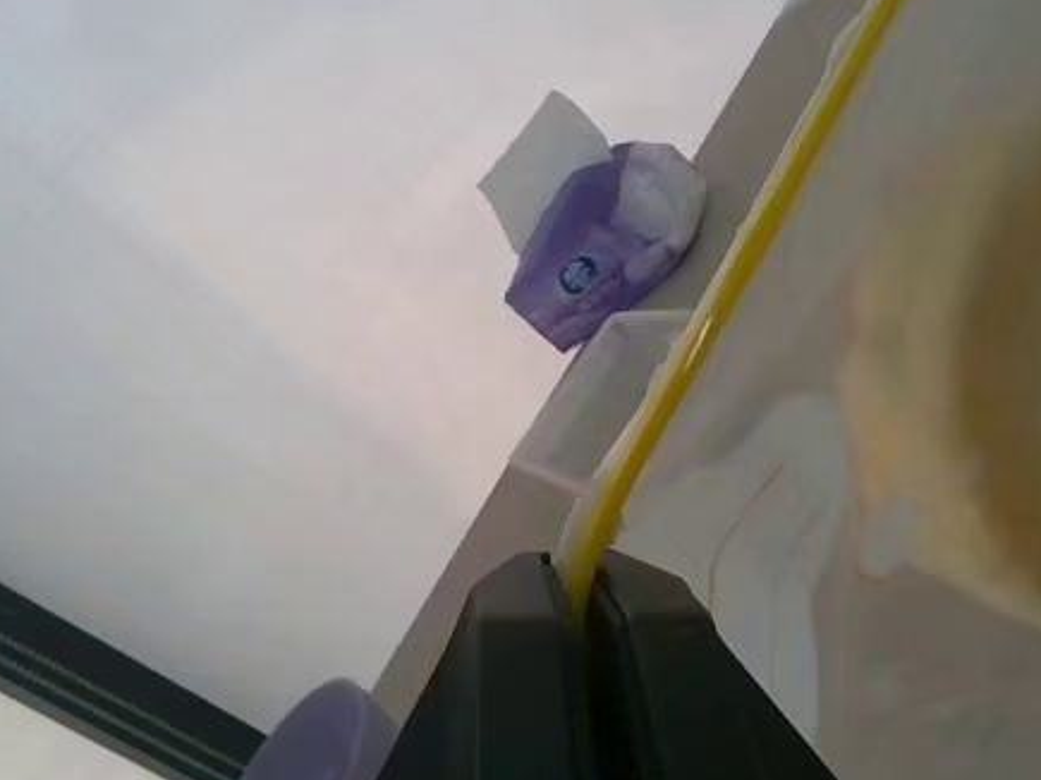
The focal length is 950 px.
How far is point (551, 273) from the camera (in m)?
0.634
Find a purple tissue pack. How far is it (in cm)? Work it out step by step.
Location: (616, 228)
Opposite edges: (525, 319), (686, 158)
Apparent size = sqrt((686 - 525)**2 + (319 - 158)**2) = 228 px
Real size ~ 14.9 cm
Depth = focal length * real size / apparent size = 950 * 14.9 / 228 = 62.1 cm
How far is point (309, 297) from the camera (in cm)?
81.5
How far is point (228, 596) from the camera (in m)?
0.831
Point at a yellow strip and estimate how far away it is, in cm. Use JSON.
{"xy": [597, 515], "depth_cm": 9.5}
